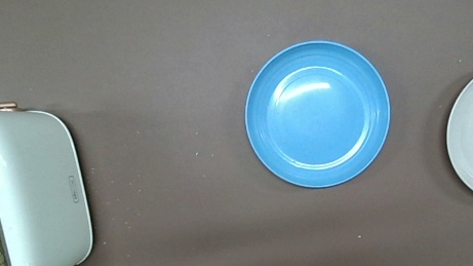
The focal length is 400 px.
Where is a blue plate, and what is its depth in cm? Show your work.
Pixel: (318, 104)
Edge pixels: (317, 41), (317, 187)
Span in the image = 187 - 41 = 146 px
Physical span: about 20.0 cm
Depth = focal length * physical span / span in the image = 400 * 20.0 / 146 = 54.8 cm
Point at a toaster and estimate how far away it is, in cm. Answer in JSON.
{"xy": [12, 148], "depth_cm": 44.3}
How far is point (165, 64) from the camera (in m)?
0.565
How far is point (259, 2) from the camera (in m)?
0.549
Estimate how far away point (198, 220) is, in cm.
59.8
